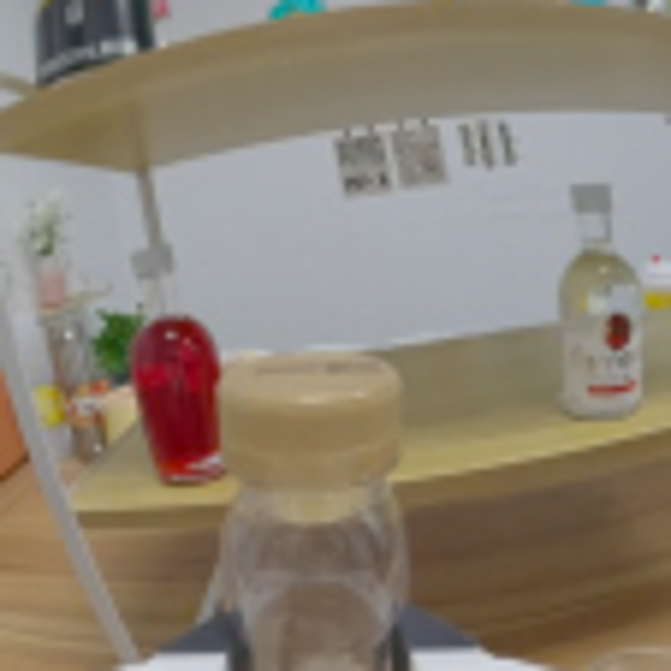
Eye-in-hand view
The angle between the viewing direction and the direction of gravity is 77°.
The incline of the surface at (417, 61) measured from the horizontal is 1°.
